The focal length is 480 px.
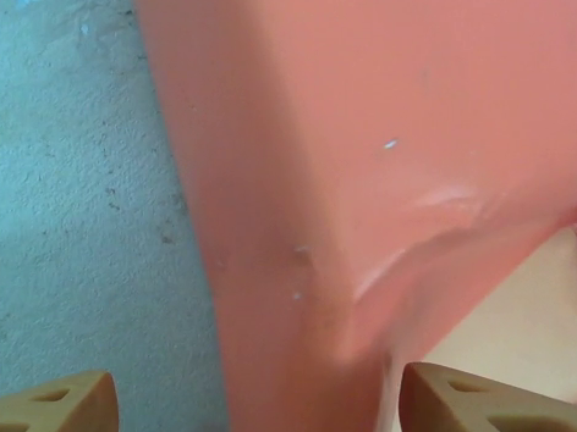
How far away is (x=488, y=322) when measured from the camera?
5.99 inches

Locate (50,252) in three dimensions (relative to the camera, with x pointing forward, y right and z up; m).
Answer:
(0.112, -0.058, -0.009)

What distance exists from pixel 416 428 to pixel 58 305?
0.08m

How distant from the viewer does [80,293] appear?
112mm

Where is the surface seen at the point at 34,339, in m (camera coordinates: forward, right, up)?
(0.107, -0.059, -0.029)

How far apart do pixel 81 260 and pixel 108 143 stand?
1.24 inches

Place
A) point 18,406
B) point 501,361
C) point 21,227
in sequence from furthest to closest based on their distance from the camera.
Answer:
point 501,361 → point 21,227 → point 18,406

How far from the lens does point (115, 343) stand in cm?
11.3

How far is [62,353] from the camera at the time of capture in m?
0.11

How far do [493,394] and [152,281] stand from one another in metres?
0.08

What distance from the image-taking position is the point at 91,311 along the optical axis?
0.369 ft

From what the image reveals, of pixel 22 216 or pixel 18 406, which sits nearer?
pixel 18 406

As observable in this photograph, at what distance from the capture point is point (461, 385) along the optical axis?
0.275 feet

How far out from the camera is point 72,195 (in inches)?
4.56

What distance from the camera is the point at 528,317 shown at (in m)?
0.16

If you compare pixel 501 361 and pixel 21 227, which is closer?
pixel 21 227

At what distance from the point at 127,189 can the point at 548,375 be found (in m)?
0.14

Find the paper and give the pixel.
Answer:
[353, 169]
